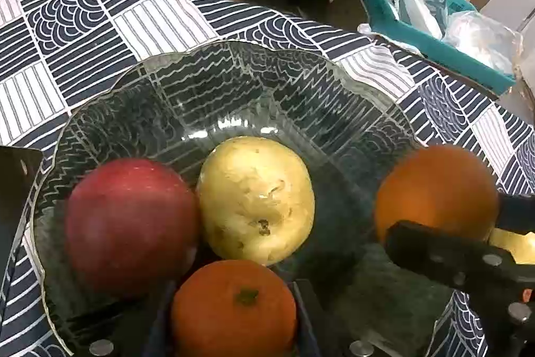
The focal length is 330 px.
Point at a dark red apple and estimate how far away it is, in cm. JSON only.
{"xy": [130, 216], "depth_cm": 13.0}
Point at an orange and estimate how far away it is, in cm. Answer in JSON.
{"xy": [233, 314], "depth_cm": 9.2}
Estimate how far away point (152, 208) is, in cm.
13.4
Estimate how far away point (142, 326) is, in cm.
8.6
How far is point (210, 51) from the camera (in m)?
0.238
